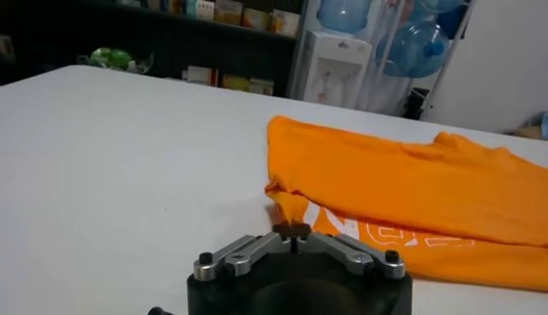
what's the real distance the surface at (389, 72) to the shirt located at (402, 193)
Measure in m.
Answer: Approximately 1.491 m.
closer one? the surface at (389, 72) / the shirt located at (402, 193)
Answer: The shirt located at (402, 193).
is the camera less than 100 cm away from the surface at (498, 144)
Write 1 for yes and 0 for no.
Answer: 1
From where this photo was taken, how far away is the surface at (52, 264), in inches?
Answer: Approximately 7.8 in.
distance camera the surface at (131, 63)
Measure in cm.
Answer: Approximately 147.9 cm.
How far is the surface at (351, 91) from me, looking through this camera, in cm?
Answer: Approximately 151.1 cm.
